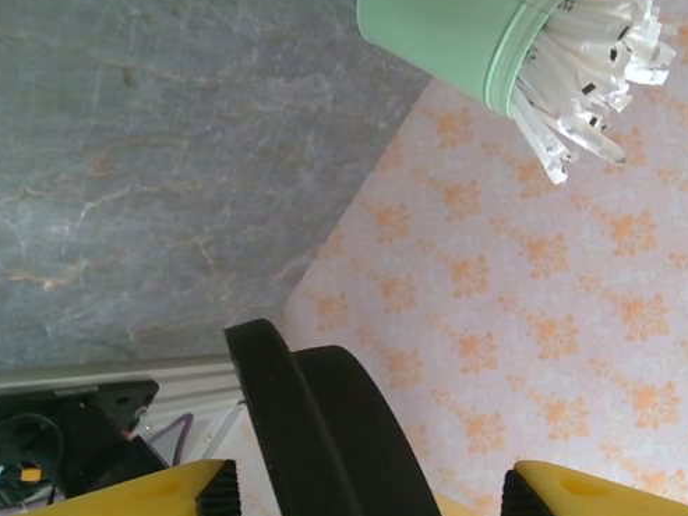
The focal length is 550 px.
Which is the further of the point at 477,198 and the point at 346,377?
the point at 477,198

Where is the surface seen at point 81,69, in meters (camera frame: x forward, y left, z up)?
(0.322, 0.150, 0.108)

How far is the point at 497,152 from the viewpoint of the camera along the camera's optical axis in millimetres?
672

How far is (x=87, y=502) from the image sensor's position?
0.238 ft

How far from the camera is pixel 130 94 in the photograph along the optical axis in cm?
35.6

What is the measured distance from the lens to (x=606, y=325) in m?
0.600

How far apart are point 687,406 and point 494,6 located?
0.453 metres

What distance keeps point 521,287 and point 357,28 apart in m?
0.344

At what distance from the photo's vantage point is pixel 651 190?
0.598 m

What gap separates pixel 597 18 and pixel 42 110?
0.351m

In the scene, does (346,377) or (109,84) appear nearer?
(346,377)

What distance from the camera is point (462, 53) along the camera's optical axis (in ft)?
1.392

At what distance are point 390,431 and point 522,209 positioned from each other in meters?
0.595

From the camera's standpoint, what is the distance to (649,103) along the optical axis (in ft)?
2.001

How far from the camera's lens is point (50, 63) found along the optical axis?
1.010 ft

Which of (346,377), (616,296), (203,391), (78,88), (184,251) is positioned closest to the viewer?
(346,377)

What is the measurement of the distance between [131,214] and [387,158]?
1.294ft

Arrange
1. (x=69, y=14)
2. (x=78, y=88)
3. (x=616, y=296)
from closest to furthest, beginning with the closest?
(x=69, y=14) → (x=78, y=88) → (x=616, y=296)

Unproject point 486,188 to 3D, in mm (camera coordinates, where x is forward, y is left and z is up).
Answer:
(672, -175, 84)

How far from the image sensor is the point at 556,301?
24.57 inches

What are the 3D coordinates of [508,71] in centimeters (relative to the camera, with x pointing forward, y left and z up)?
(40.5, -12.2, 13.7)

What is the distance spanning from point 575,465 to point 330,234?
389 millimetres
